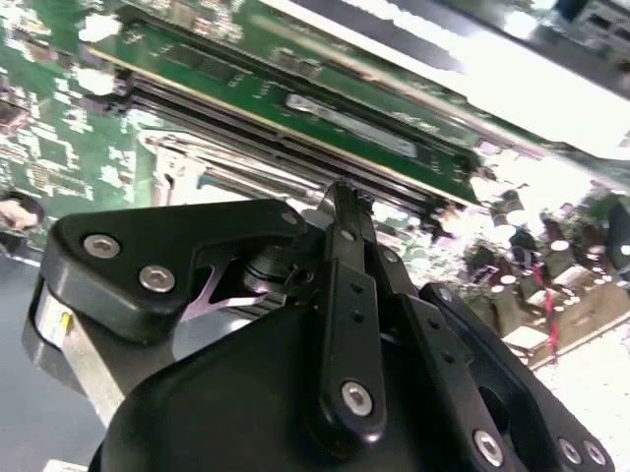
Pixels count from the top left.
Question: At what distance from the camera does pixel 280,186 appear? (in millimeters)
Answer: Approx. 178 millimeters

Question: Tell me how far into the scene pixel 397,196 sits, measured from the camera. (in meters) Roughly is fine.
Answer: Approx. 0.17 meters

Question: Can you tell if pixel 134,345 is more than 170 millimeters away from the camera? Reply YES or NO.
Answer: NO

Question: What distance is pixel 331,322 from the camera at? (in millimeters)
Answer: Approx. 77 millimeters

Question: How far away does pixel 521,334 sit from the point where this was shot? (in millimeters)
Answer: Approx. 188 millimeters

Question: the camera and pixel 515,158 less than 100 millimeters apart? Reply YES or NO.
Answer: NO

